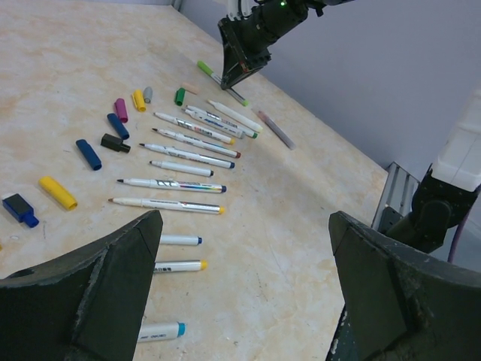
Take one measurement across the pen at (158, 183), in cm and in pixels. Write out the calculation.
Actual size ~ 13.3 cm
Edge pixels: (117, 181), (225, 188)
Size in the image = sqrt((225 - 117)**2 + (188 - 181)**2) = 108 px
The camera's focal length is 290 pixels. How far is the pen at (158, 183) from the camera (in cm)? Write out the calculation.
Distance = focal length * actual size / size in the image = 290 * 13.3 / 108 = 35.7 cm
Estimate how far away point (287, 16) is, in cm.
44.5
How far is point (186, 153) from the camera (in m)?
0.405
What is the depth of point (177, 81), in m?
0.537
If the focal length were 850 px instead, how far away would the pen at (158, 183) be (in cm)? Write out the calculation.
Distance = focal length * actual size / size in the image = 850 * 13.3 / 108 = 104.7 cm
